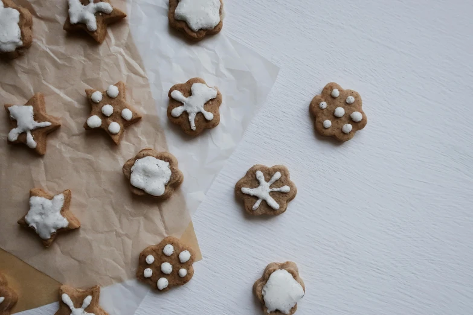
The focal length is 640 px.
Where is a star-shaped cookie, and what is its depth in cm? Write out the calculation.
Location: (110, 111)
Edges: (103, 91), (119, 143)
Apparent size = √((119 - 103)² + (143 - 91)²) = 54 px
Actual size ≈ 4.4 cm
Depth = focal length · actual size / apparent size = 640 · 4.4 / 54 = 52.1 cm
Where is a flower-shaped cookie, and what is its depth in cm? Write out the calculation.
Location: (266, 190)
Edges: (235, 193), (295, 186)
Apparent size = √((295 - 235)² + (193 - 186)²) = 60 px
Actual size ≈ 5.0 cm
Depth = focal length · actual size / apparent size = 640 · 5.0 / 60 = 53.3 cm
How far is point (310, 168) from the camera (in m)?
0.542
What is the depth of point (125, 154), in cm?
53.3
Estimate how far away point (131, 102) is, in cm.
53.4
